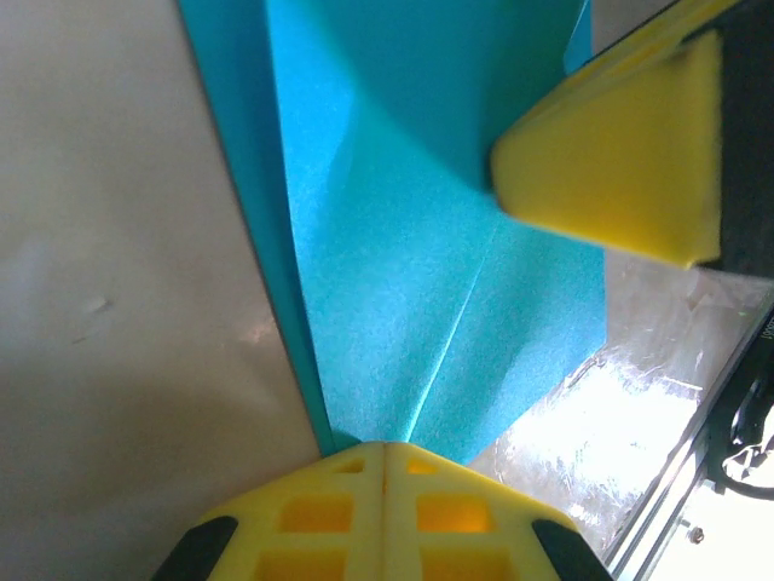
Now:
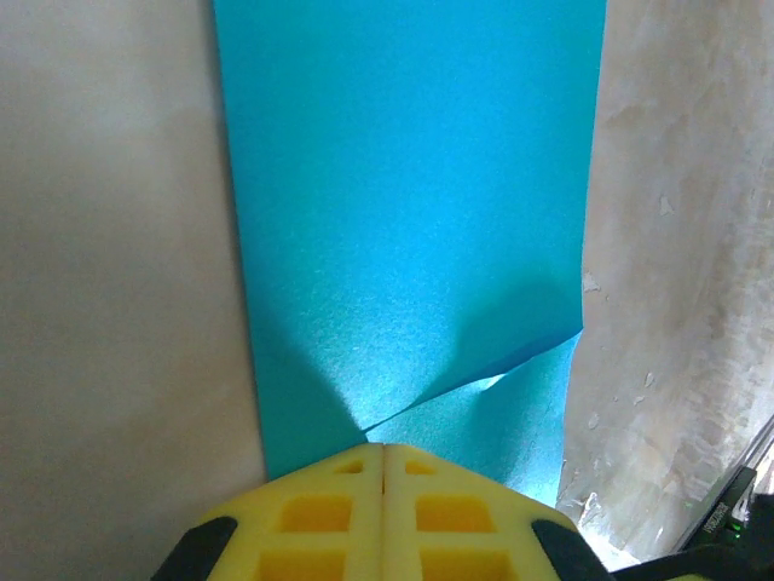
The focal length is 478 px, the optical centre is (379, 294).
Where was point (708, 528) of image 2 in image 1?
[768, 334]
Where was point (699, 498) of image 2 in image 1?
[752, 304]
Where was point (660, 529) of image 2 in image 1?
[700, 353]
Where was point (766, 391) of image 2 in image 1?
out of view
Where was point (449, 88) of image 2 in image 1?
out of view
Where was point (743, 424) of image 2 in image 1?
out of view
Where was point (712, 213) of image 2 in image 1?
out of view
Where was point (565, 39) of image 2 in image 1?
out of view
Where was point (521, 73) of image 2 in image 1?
out of view
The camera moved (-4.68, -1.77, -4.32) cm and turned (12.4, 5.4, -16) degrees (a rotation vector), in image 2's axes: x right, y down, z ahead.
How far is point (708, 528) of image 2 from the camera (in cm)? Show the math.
In image 1: (768, 334)
Lens distortion: small
With the camera's turn undone = (768, 334) rotated by (-12.4, -5.4, 16) degrees = (681, 536)
Shift in x = 681 − 708 = -27 px
Pixels from centre = 681 − 379 = 302 px
Depth = (focal length × move right − pixels from centre × move ahead) ÷ shift = (478 × (-4.68) − 302 × (-4.32)) ÷ (-27) = (-2237.04 − (-1304.64)) ÷ (-27) = -932.4 ÷ (-27) = 34.5 cm
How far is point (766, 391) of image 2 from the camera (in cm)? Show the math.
In image 1: out of view, so can't triangulate
Depth by eye ≈ 39.4 cm
